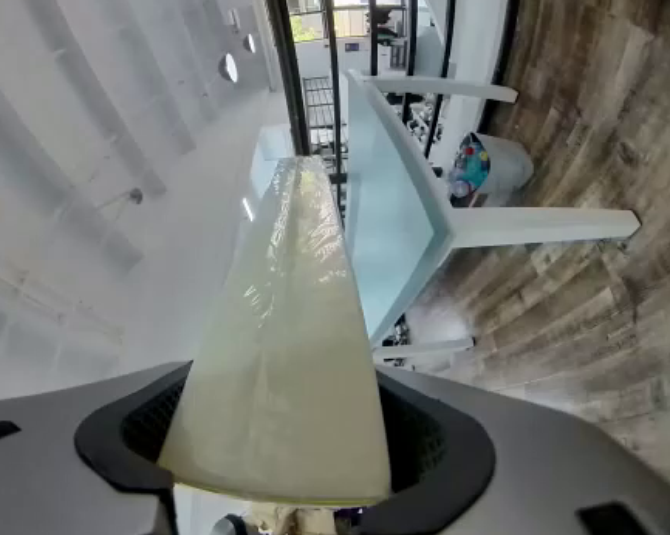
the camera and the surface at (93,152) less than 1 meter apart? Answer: No
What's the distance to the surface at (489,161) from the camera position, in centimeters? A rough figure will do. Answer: ~72 centimeters
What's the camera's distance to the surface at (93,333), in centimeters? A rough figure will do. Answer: ~151 centimeters
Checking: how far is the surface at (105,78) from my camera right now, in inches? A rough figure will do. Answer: ~58 inches
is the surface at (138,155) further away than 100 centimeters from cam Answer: Yes
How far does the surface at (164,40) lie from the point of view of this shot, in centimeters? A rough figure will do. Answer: ~221 centimeters
